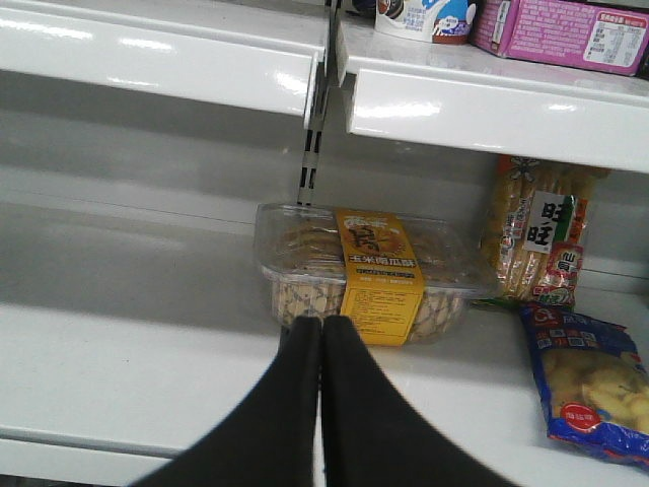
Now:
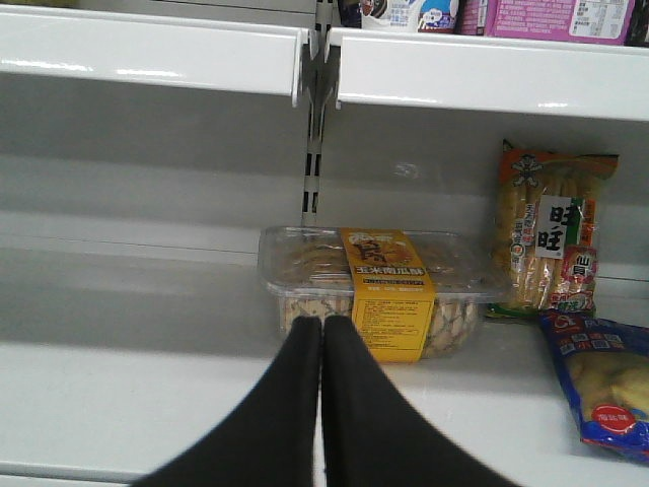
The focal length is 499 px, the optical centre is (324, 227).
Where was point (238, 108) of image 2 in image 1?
hidden
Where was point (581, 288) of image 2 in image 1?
[564, 283]
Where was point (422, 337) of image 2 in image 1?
[408, 325]
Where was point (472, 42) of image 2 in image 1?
[487, 81]
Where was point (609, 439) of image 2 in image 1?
[573, 437]
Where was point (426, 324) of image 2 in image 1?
[413, 313]
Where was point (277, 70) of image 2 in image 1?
[291, 90]
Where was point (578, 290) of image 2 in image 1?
[561, 284]
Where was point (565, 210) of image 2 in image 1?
[557, 207]
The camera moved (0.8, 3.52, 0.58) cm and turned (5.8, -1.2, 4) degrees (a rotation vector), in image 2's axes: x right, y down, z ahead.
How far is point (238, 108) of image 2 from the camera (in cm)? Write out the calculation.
In image 1: hidden, so can't triangulate
Depth by eye ≈ 60.4 cm
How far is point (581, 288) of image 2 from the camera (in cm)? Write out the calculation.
In image 1: (564, 283)
Lens distortion: small
With the camera's turn undone = (564, 283) rotated by (-5.8, 1.2, -4) degrees = (586, 318)
Parallax in y = 318 - 288 = 30 px
Pixels from centre = 318 - 227 = 91 px
Depth = (focal length · move down - pixels from centre · move ahead) / parallax = (499 · 3.52 - 91 · 0.58) / 30 = (1756.48 - 52.78) / 30 = 1703.7 / 30 = 56.8 cm
